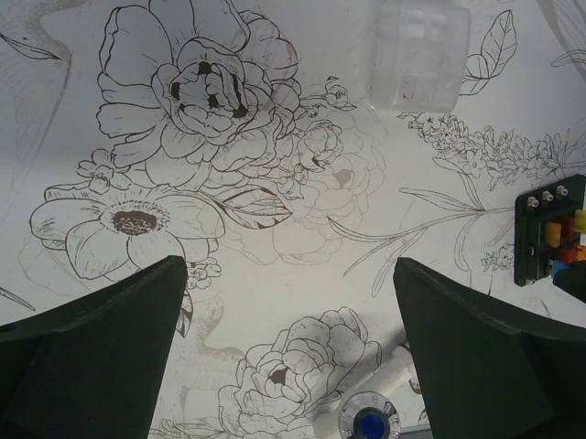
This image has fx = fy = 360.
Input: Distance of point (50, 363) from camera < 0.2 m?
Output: yes
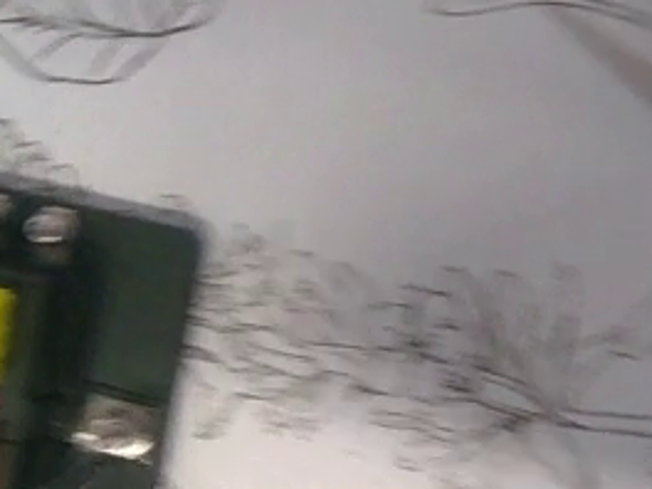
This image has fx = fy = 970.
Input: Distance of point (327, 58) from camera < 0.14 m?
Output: no
